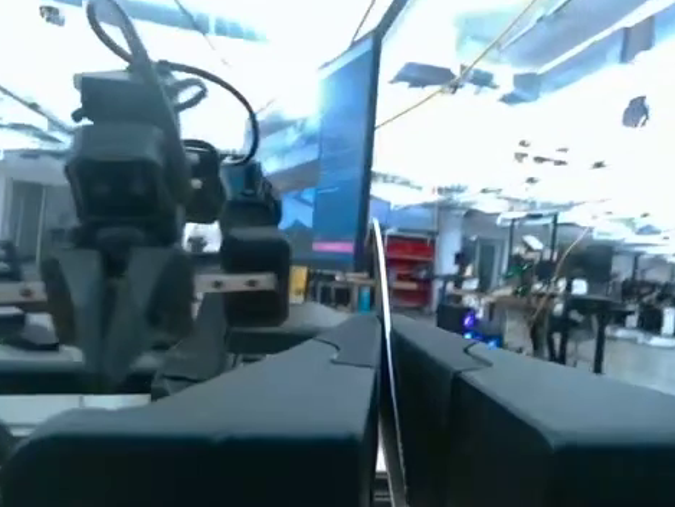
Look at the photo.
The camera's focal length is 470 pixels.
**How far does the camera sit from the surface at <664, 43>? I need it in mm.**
Roughly 3097 millimeters from the viewpoint.

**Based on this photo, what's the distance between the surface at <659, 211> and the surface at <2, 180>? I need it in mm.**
It's about 6462 millimeters.

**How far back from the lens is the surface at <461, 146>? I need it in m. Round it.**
It's roughly 4.95 meters from the lens.

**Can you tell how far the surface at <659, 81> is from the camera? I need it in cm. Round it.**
About 375 centimeters.

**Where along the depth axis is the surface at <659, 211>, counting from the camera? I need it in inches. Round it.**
Around 192 inches.

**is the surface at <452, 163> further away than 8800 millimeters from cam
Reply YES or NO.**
NO.

